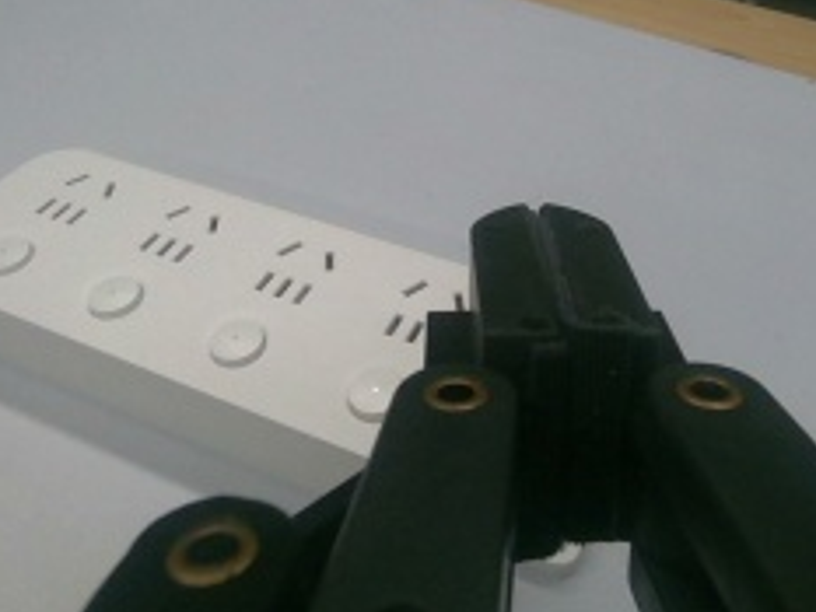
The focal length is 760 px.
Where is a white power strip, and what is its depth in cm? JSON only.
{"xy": [201, 306], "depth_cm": 21.7}
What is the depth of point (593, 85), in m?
0.355
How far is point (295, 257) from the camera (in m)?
0.231
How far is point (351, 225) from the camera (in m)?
0.286
